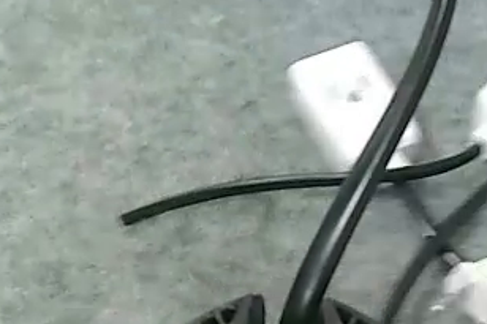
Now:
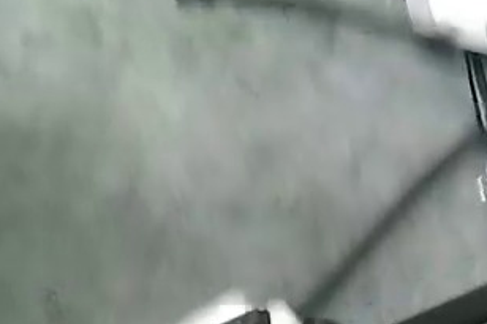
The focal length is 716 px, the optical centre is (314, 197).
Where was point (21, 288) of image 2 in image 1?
out of view
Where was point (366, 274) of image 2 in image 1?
out of view
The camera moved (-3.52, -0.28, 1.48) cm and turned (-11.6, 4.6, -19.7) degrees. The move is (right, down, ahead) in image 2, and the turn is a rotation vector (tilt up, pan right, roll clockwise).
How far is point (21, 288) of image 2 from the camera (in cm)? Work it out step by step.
Match in image 1: out of view, so can't triangulate
Depth ≈ 19.0 cm
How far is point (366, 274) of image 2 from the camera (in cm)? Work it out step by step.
Match in image 1: out of view, so can't triangulate
Depth ≈ 21.5 cm
